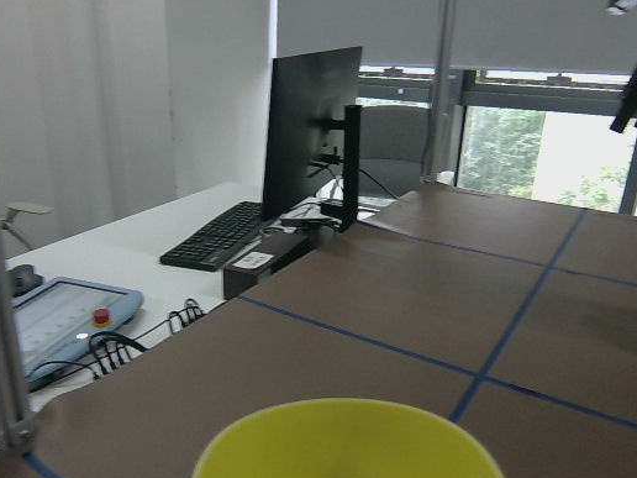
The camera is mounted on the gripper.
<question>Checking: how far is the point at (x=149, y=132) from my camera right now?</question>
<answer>2389 millimeters.</answer>
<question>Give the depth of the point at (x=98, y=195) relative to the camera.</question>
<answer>2540 millimeters.</answer>
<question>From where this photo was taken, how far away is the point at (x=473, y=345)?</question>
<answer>794 millimeters.</answer>
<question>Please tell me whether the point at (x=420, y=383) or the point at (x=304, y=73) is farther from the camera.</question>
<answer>The point at (x=304, y=73).</answer>
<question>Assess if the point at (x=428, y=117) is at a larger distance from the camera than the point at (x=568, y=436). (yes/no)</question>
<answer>Yes.</answer>
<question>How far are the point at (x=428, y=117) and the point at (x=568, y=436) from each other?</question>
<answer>956 millimeters.</answer>
